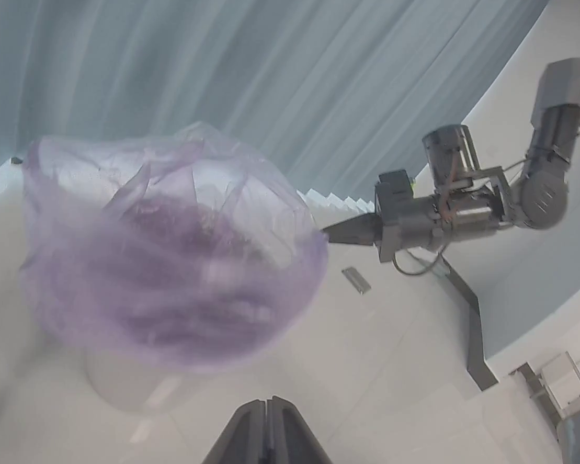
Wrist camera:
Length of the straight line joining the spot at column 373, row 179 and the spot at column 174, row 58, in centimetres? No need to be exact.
Roughly 134 cm.
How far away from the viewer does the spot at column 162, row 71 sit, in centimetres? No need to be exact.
Looks like 51 cm.
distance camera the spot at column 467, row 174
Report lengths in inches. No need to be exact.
Around 10 in.
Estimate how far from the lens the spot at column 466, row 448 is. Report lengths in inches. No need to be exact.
The camera is 24 in from the spot at column 466, row 448.
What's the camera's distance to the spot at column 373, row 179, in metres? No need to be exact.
That's 1.62 m.
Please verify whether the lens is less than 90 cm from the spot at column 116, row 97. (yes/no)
Yes.
